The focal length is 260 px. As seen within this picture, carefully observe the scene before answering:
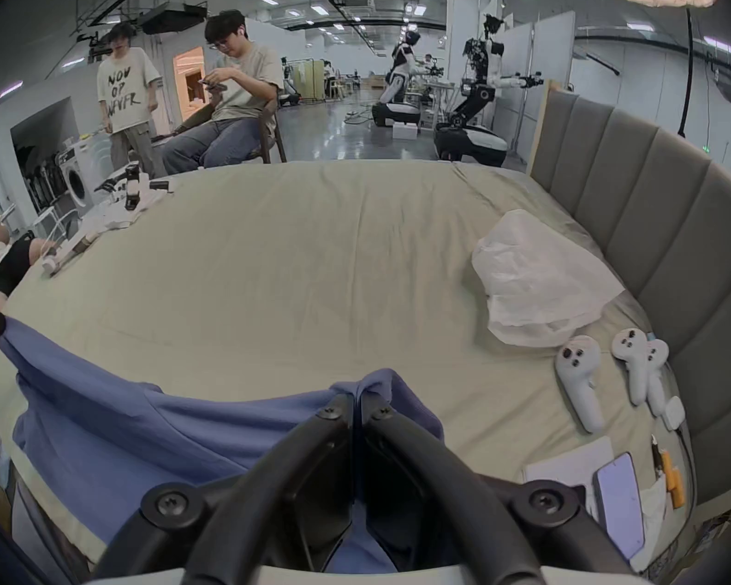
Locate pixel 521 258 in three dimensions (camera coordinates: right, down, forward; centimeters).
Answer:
(23.3, -4.9, 34.6)

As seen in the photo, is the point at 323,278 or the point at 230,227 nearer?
the point at 323,278

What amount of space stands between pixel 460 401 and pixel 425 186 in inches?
22.71

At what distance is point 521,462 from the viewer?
21.8 centimetres

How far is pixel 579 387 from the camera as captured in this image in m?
0.251

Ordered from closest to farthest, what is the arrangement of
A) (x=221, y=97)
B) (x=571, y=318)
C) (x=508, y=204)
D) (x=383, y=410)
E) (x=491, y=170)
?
(x=383, y=410)
(x=571, y=318)
(x=508, y=204)
(x=491, y=170)
(x=221, y=97)

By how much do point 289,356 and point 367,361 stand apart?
0.098m

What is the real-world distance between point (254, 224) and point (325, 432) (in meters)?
0.549

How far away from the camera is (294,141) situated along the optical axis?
2.989m

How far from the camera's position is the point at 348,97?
532.9 centimetres

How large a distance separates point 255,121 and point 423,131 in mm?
2709

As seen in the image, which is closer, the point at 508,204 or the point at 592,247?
the point at 592,247

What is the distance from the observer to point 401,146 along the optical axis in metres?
2.615

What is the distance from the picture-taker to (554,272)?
13.17 inches

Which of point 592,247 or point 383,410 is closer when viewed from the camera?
point 383,410

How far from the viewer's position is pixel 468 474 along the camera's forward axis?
5.5 centimetres

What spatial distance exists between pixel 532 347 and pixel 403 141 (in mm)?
3093

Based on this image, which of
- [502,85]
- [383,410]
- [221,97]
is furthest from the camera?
[502,85]

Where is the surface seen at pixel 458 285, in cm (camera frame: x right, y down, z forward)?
(14.9, -1.1, 40.6)

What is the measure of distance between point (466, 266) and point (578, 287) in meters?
0.197

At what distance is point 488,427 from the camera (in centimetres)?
25.1

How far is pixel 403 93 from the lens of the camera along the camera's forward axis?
3128mm

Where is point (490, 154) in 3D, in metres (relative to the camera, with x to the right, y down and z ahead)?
(1.146, -1.248, 1.999)
